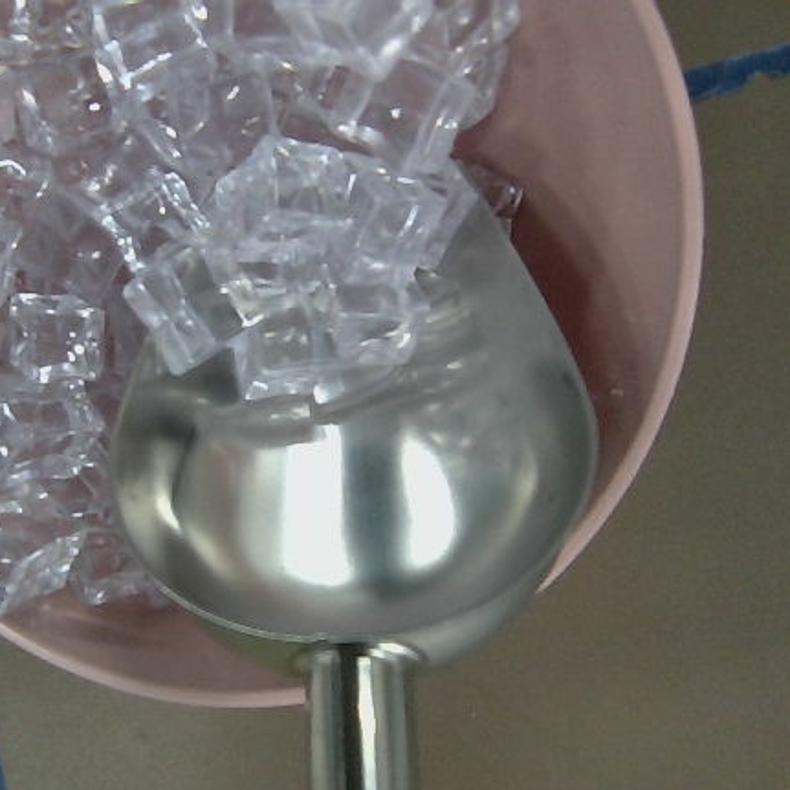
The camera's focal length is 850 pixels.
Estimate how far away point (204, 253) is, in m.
0.166
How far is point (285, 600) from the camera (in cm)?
13.6
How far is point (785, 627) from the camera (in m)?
0.250
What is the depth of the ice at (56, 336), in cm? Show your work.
True span ≈ 2.2 cm
Opposite edges: (56, 296), (56, 380)
Span in the image = 380 - 296 = 84 px
Depth = focal length · true span / span in the image = 850 · 2.2 / 84 = 22.3 cm
